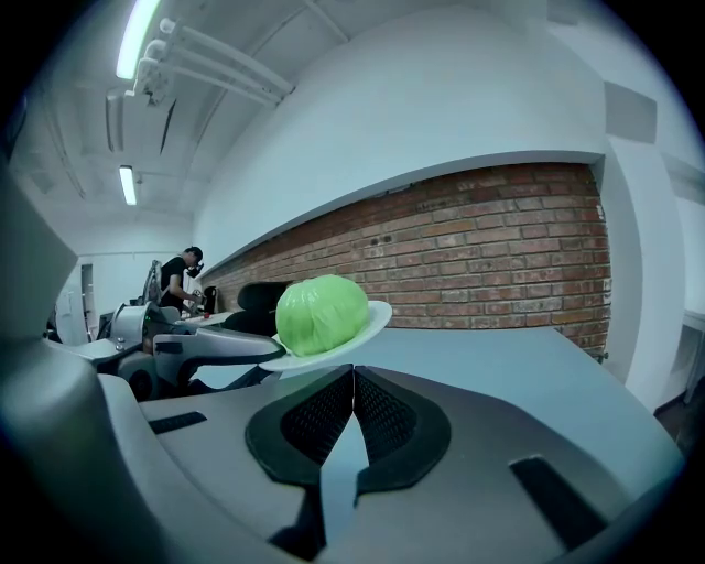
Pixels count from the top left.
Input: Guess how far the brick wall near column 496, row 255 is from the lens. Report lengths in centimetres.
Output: 53.3 centimetres
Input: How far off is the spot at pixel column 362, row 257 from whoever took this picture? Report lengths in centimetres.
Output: 85.4 centimetres
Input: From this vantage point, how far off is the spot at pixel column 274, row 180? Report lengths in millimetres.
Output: 1032 millimetres
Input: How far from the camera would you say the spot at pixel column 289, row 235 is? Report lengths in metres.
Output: 1.157 metres
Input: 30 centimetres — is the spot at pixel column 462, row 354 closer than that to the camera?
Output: No
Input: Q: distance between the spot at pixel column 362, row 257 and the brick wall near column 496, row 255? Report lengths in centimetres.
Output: 60.5 centimetres
